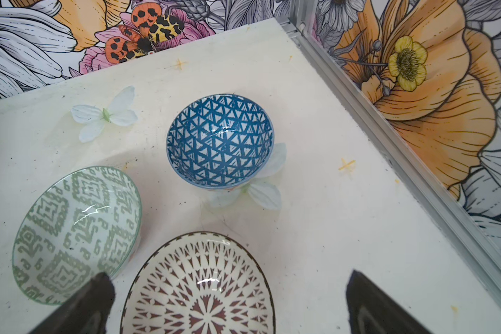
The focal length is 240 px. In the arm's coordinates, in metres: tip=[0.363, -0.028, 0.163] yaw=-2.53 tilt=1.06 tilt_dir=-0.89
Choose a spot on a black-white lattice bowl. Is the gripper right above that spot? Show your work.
Black-white lattice bowl: pixel (200, 296)
Spot straight below the gripper: (247, 301)
Offset right in the picture ≈ -0.045 m
Offset up in the picture ≈ 0.004 m
Picture right, in the arm's axes = (cos(yaw), sin(yaw)) = (cos(-2.53), sin(-2.53)) = (-0.819, -0.574)
Picture up, in the arm's axes = (-sin(yaw), cos(yaw)) = (0.574, -0.819)
Move = offset right * picture right + offset up * picture up = -0.045 * (-0.819, -0.574) + 0.004 * (0.574, -0.819) = (0.039, 0.023) m
Target = tip + move = (0.363, -0.028) + (0.039, 0.023) = (0.402, -0.005) m
Distance to move = sqrt(0.039^2 + 0.023^2) = 0.045 m
Lined up (within 0.02 m)? 0.045 >= 0.02, so no
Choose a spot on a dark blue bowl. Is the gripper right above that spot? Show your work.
Dark blue bowl: pixel (220, 139)
Spot straight below the gripper: (247, 301)
Offset right in the picture ≈ -0.030 m
Offset up in the picture ≈ 0.168 m
Picture right, in the arm's axes = (cos(yaw), sin(yaw)) = (cos(-2.53), sin(-2.53)) = (-0.819, -0.574)
Picture up, in the arm's axes = (-sin(yaw), cos(yaw)) = (0.574, -0.819)
Move = offset right * picture right + offset up * picture up = -0.030 * (-0.819, -0.574) + 0.168 * (0.574, -0.819) = (0.121, -0.120) m
Target = tip + move = (0.363, -0.028) + (0.121, -0.120) = (0.484, -0.148) m
Distance to move = sqrt(0.121^2 + (-0.120)^2) = 0.170 m
Lined up (within 0.02 m)? 0.170 >= 0.02, so no
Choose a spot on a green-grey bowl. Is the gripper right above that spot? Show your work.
Green-grey bowl: pixel (75, 233)
Spot straight below the gripper: (247, 301)
Offset right in the picture ≈ -0.192 m
Offset up in the picture ≈ 0.060 m
Picture right, in the arm's axes = (cos(yaw), sin(yaw)) = (cos(-2.53), sin(-2.53)) = (-0.819, -0.574)
Picture up, in the arm's axes = (-sin(yaw), cos(yaw)) = (0.574, -0.819)
Move = offset right * picture right + offset up * picture up = -0.192 * (-0.819, -0.574) + 0.060 * (0.574, -0.819) = (0.192, 0.061) m
Target = tip + move = (0.363, -0.028) + (0.192, 0.061) = (0.555, 0.033) m
Distance to move = sqrt(0.192^2 + 0.061^2) = 0.201 m
Lined up (within 0.02 m)? 0.201 >= 0.02, so no
